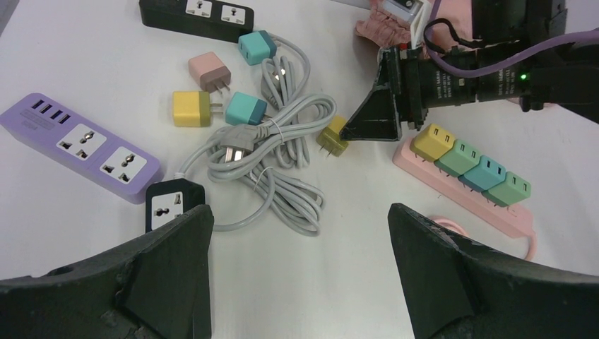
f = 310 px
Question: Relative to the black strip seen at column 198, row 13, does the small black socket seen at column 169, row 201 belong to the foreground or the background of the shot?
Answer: the foreground

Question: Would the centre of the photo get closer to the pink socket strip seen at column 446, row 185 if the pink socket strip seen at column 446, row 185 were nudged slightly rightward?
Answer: no

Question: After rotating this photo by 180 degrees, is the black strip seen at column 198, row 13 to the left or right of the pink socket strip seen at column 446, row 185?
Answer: right

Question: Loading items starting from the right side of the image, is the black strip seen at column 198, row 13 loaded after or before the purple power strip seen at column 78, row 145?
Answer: before

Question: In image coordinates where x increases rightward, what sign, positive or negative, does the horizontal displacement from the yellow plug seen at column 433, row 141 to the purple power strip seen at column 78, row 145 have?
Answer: negative

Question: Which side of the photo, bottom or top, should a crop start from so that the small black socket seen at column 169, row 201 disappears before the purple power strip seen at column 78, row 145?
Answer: bottom

